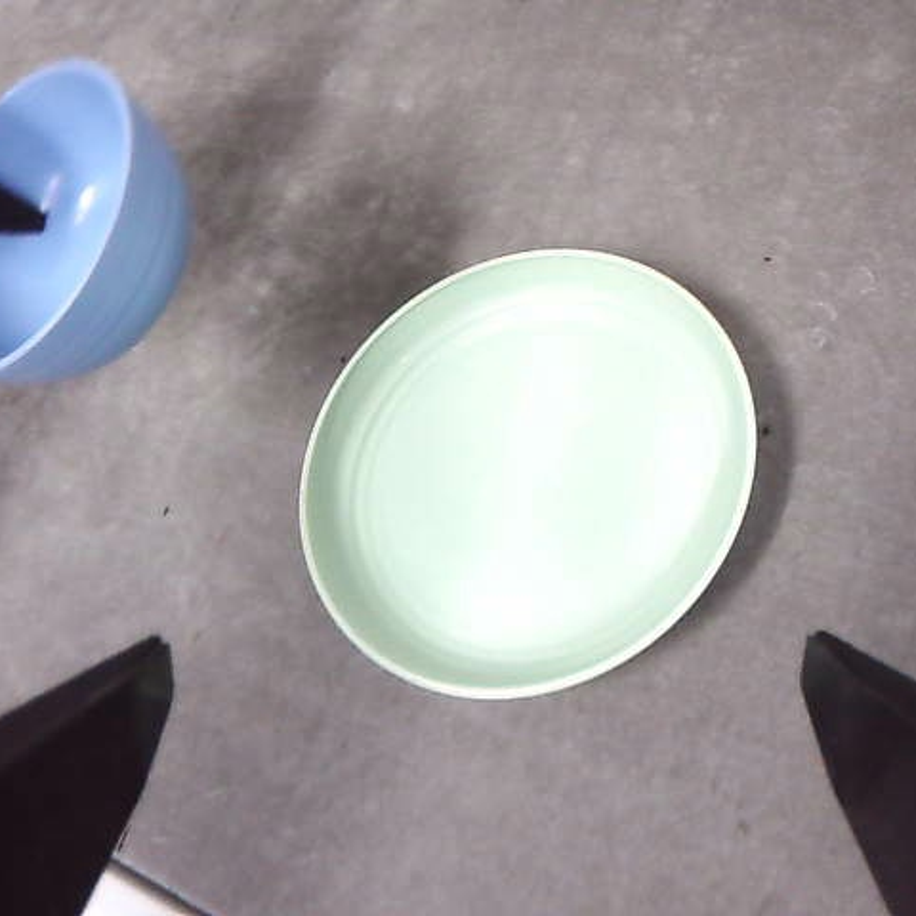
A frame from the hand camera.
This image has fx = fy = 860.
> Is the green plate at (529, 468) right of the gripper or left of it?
I'd say right.
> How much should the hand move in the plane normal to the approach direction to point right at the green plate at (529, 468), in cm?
It's 1.8 cm to the right and 6.8 cm down in the gripper's frame.
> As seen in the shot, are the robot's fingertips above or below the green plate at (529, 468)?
The robot's fingertips appear below the green plate at (529, 468) in the shot.
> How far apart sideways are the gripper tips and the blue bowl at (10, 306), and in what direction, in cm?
20.7 cm to the left, more or less.
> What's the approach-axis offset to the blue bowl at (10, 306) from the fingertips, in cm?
Still 27.1 cm.
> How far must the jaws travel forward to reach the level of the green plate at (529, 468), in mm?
Roughly 242 mm.
